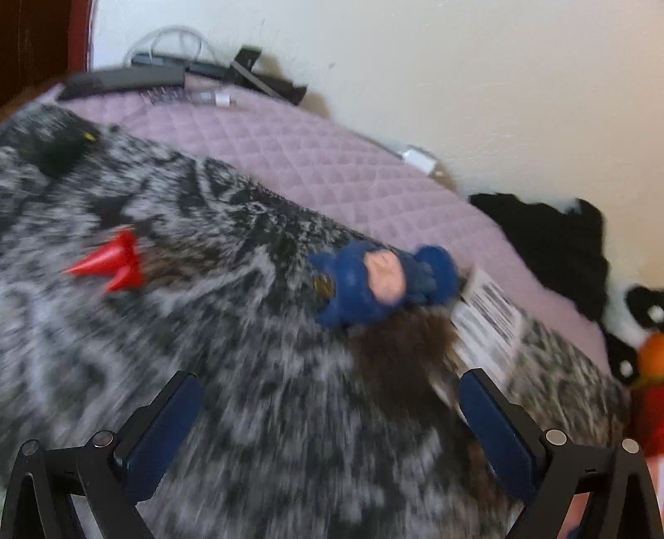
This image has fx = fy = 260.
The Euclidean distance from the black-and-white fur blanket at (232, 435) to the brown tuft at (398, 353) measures 13.5 cm.
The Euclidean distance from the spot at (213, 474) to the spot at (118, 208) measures 20.2 cm.
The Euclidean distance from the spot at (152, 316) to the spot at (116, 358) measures 3.7 cm.
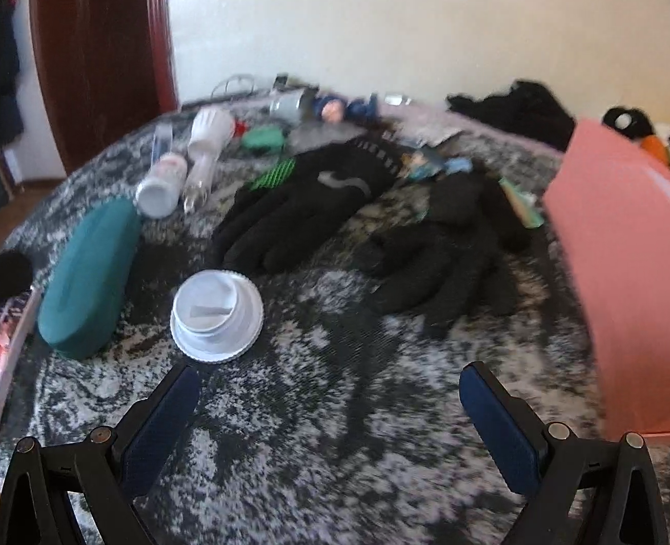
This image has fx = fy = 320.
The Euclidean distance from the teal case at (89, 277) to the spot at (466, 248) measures 27.9 cm.
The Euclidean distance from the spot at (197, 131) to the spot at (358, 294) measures 29.5 cm.
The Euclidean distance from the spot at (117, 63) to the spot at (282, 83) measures 103.3 cm.
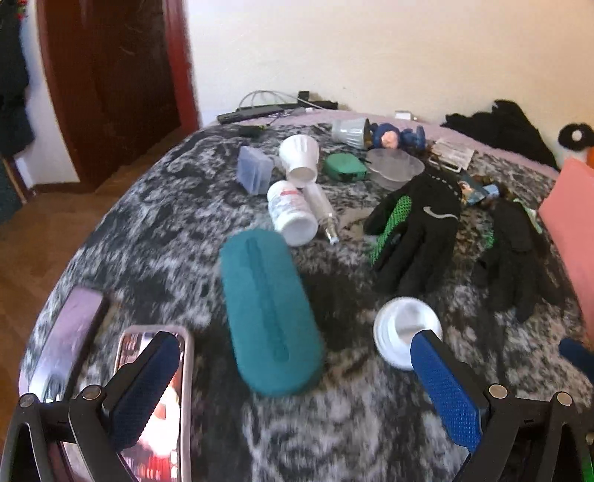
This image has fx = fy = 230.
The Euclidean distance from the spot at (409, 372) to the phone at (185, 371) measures 20.1 cm.
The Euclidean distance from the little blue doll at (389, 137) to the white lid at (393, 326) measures 33.8 cm.
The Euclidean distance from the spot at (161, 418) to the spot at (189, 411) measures 2.8 cm.
